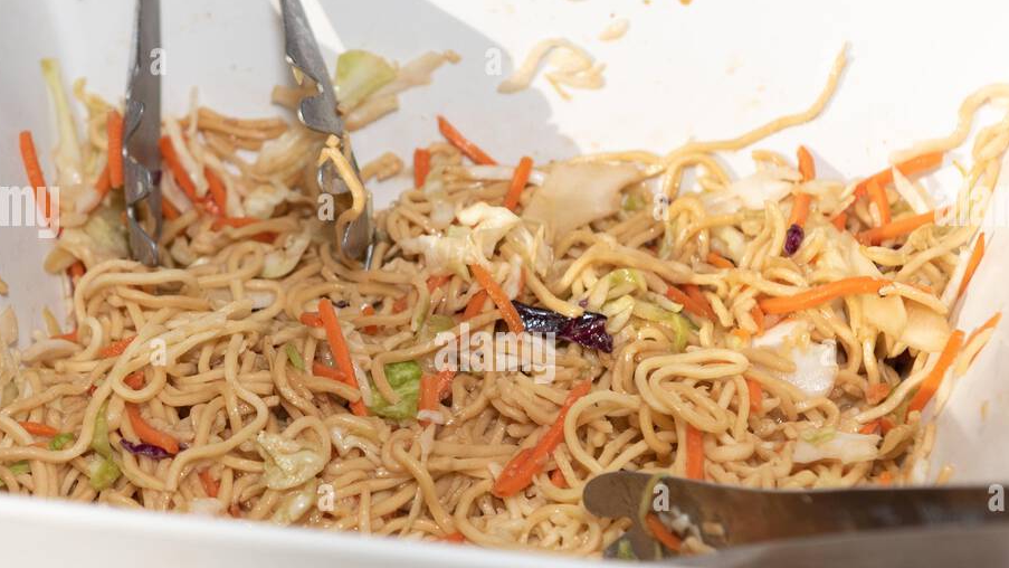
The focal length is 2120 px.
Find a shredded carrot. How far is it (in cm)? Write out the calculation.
Position in the image: (822, 294)
Endpoints: (760, 309), (887, 281)
Apparent size = √((887 − 760)² + (309 − 281)²) = 130 px
Real size ≈ 4.7 cm
Distance = focal length × real size / apparent size = 2120 × 4.7 / 130 = 76.6 cm
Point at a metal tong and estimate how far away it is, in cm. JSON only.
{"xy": [929, 538], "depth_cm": 57.0}
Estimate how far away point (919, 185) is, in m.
0.800
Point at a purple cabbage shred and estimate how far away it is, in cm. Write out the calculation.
Position in the image: (568, 327)
Endpoints: (515, 310), (612, 343)
Apparent size = √((612 − 515)² + (343 − 310)²) = 102 px
Real size ≈ 3.8 cm
Distance = focal length × real size / apparent size = 2120 × 3.8 / 102 = 79.0 cm
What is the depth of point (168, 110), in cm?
84.3
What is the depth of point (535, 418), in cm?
75.6
